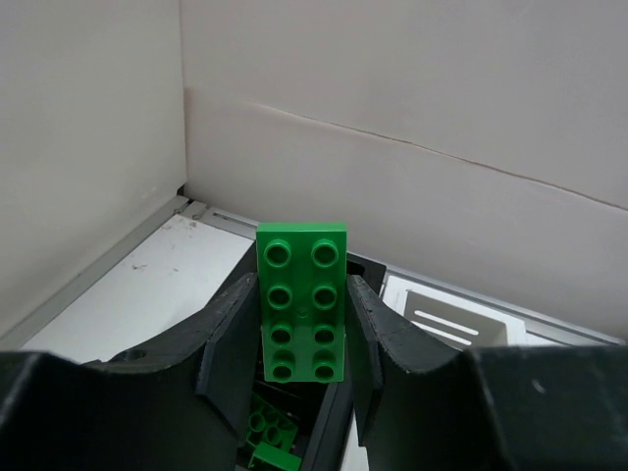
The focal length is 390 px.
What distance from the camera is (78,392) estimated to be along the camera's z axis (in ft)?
0.135

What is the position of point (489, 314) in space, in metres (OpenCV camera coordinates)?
(0.129, 0.055, 0.287)

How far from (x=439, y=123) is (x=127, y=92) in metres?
0.356

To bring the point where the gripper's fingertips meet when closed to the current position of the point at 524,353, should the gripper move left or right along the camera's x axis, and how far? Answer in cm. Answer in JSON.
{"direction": "right", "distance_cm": 2.4}

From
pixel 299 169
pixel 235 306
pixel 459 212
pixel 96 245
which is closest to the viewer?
pixel 235 306

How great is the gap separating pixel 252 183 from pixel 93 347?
1.000 feet

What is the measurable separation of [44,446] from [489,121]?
1.574ft

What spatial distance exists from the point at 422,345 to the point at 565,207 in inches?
18.65

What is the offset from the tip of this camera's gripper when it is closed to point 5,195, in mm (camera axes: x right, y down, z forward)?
(-260, -55, 175)

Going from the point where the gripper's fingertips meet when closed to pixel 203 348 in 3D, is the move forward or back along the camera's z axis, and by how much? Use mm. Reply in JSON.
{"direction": "back", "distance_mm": 70}

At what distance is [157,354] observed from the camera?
2.92 inches

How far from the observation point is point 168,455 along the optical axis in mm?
64

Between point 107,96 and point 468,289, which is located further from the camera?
point 468,289

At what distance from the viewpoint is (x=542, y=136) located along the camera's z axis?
1.395 feet

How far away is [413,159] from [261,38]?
0.235 m

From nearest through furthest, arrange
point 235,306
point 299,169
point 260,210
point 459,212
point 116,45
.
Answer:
point 235,306 < point 116,45 < point 459,212 < point 299,169 < point 260,210

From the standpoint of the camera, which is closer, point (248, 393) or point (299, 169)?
point (248, 393)

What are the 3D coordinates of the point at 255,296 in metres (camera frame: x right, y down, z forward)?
(-0.021, 0.019, 0.133)

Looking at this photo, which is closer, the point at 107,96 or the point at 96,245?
the point at 107,96

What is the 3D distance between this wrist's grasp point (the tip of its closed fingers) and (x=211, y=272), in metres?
0.326

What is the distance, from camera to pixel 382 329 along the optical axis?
90 mm

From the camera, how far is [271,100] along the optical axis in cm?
49.4

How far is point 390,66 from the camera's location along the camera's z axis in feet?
1.417

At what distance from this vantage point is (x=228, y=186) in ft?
1.915

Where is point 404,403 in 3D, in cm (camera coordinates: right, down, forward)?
(1.1, 2.1, 4.9)

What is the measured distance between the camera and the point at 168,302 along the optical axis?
16.03 inches

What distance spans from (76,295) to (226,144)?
0.274 metres
